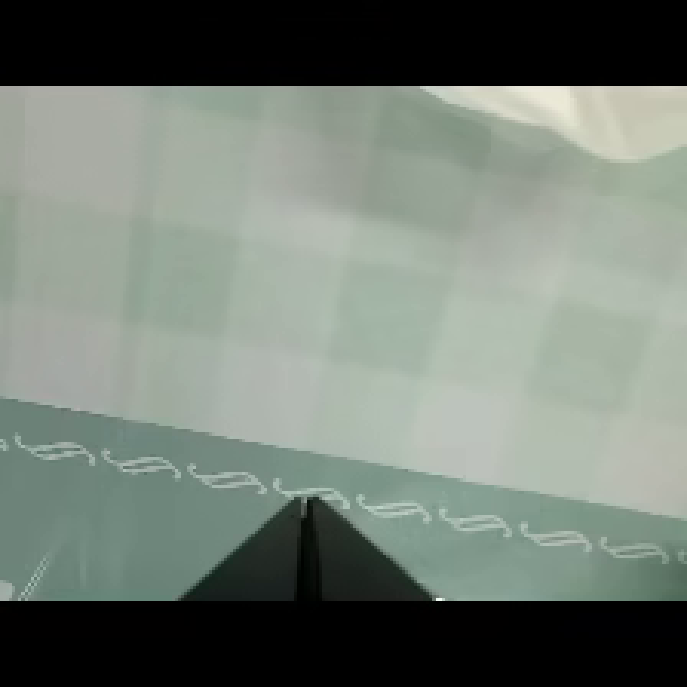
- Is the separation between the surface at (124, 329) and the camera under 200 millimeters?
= no
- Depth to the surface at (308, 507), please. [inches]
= 7.3
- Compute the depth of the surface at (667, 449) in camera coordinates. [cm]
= 29.2
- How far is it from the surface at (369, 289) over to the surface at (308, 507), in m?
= 0.105
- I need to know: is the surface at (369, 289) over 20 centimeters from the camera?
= yes
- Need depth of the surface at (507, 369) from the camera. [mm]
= 277
